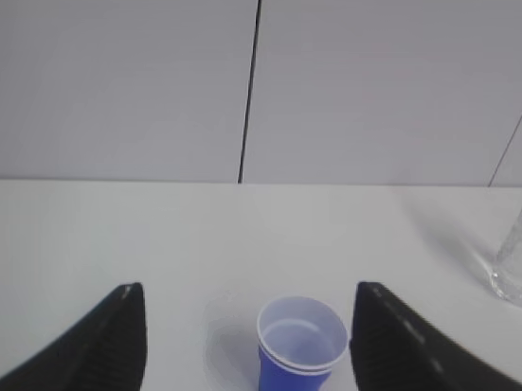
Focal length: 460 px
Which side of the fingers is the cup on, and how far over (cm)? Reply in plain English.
That's 3.8 centimeters to the right.
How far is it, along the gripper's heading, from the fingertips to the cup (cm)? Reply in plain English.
Around 16.8 centimeters to go.
